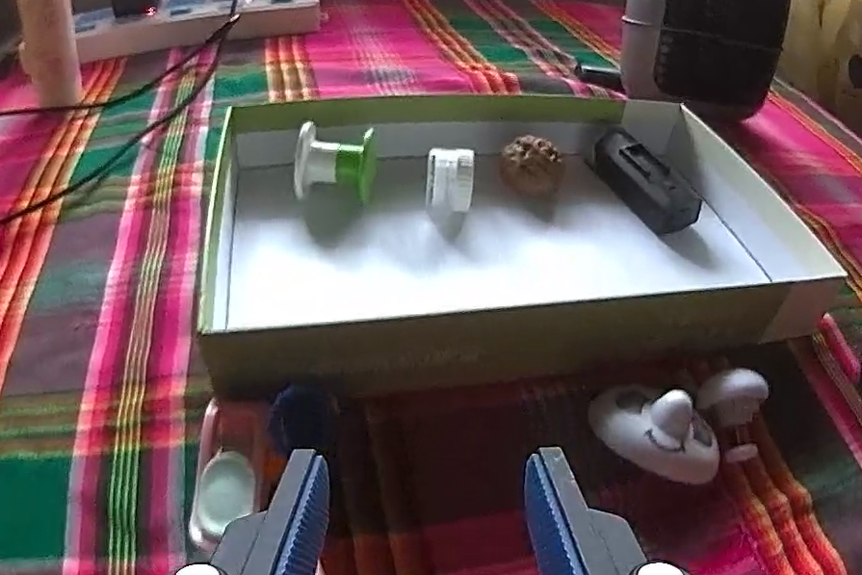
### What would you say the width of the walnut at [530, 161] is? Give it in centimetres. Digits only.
3.1

